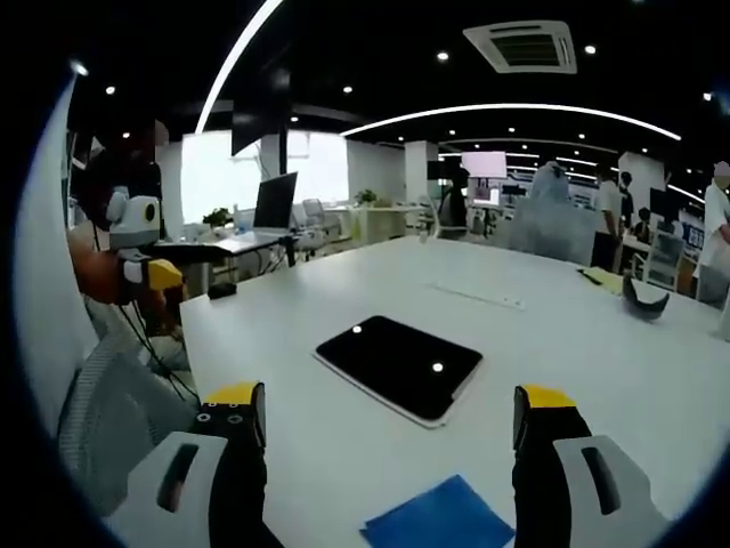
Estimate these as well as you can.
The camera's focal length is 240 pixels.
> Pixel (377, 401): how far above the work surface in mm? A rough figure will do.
It's 0 mm up.
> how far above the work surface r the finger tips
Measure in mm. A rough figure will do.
The tips are 144 mm up.
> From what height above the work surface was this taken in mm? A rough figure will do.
The camera is at 241 mm.
